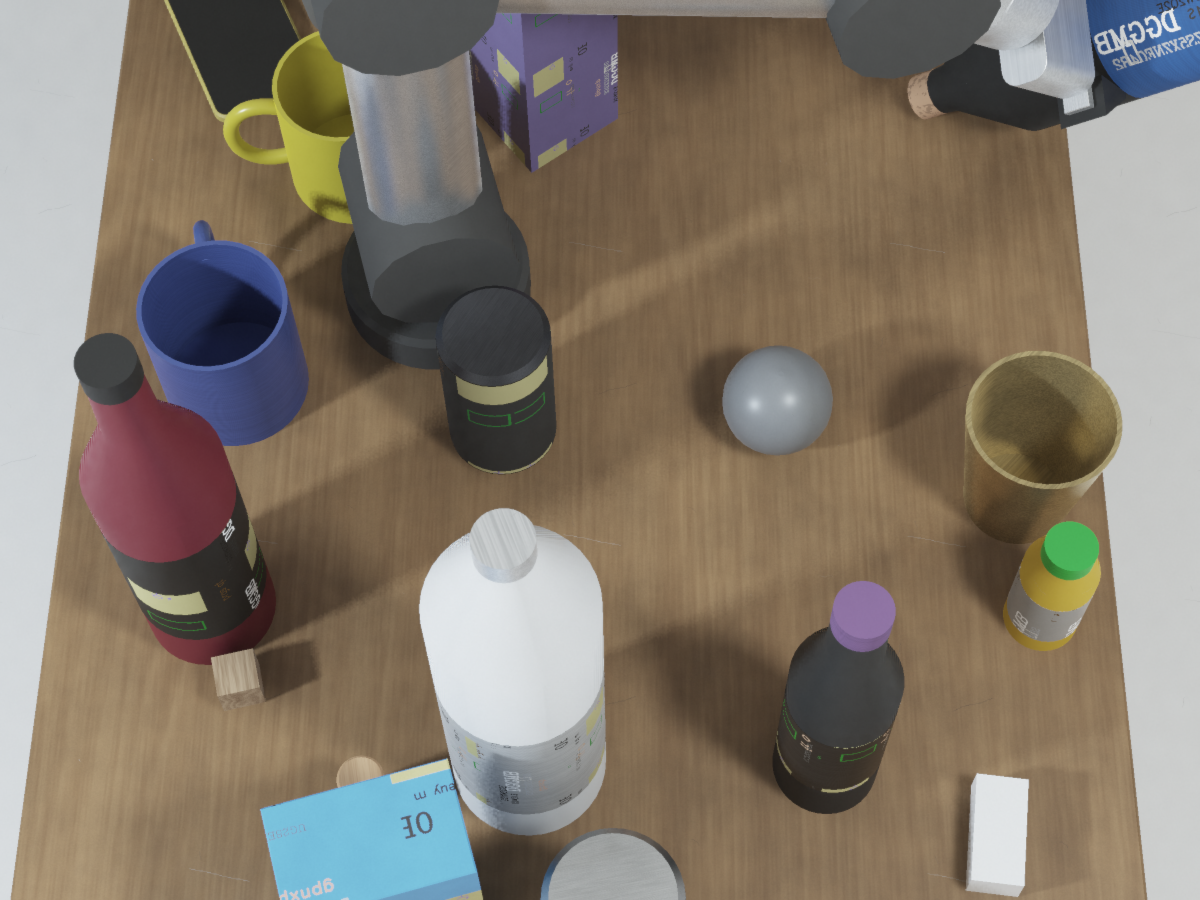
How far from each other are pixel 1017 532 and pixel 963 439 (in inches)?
3.15

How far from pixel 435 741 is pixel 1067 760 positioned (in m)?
0.364

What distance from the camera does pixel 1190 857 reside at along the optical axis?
1.887m

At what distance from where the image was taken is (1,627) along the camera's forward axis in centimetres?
199.4

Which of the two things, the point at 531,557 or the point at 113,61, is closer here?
the point at 531,557

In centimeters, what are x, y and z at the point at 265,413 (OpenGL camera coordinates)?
(-20.3, 2.2, -132.3)

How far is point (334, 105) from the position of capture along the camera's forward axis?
143.9 cm

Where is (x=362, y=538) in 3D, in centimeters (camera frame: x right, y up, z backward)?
(-14.4, -5.4, -131.8)

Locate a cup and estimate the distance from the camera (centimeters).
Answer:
(1035, 442), 132.1 centimeters

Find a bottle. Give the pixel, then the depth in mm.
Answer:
(518,672), 1020 mm

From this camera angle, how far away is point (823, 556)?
1310 mm

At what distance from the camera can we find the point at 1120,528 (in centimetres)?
202.8

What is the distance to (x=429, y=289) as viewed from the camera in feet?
4.251

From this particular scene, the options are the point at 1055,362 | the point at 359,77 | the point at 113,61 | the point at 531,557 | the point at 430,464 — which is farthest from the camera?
the point at 113,61

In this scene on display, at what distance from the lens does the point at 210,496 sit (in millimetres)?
1123

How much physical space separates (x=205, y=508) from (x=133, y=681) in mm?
201

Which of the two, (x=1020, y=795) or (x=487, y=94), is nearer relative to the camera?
(x=1020, y=795)

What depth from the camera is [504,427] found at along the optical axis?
4.187 ft

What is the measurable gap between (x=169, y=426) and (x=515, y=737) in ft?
0.763
